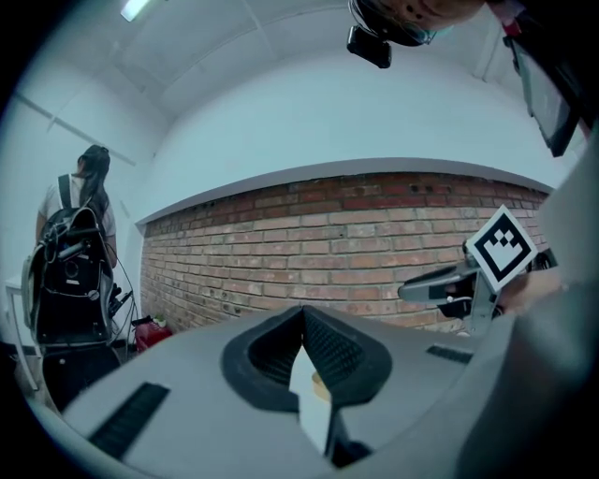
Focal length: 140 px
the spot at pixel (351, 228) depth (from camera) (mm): 527
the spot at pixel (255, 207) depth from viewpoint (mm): 675
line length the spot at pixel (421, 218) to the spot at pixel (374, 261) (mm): 266
